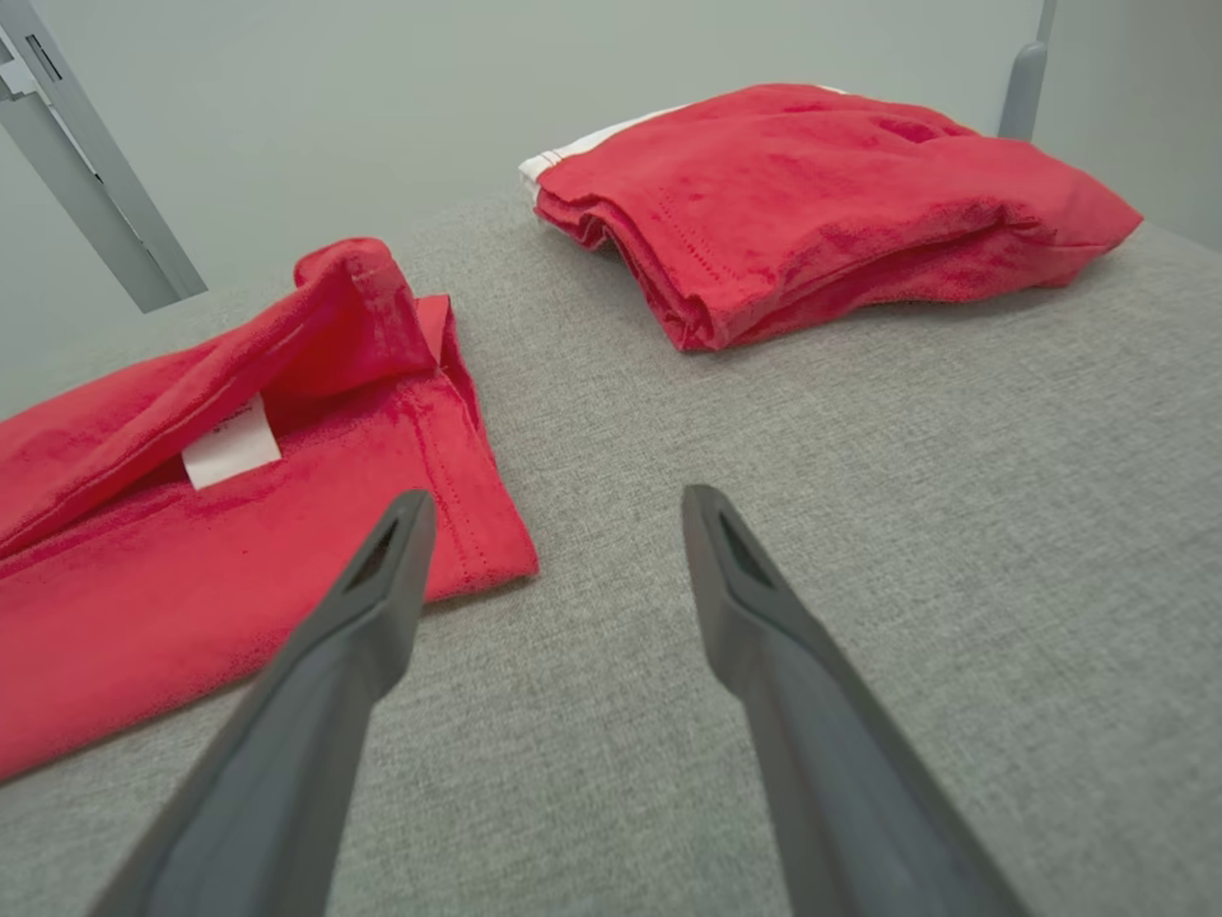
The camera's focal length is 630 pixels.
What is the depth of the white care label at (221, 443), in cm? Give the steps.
True span ≈ 2.7 cm
Edges: (184, 458), (268, 426)
Apparent span = √((268 − 184)² + (458 − 426)²) = 90 px
Distance = focal length × true span ÷ apparent span = 630 × 2.7 ÷ 90 = 18.9 cm
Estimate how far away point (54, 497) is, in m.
0.185
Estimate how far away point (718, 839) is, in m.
0.114
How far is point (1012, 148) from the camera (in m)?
0.210
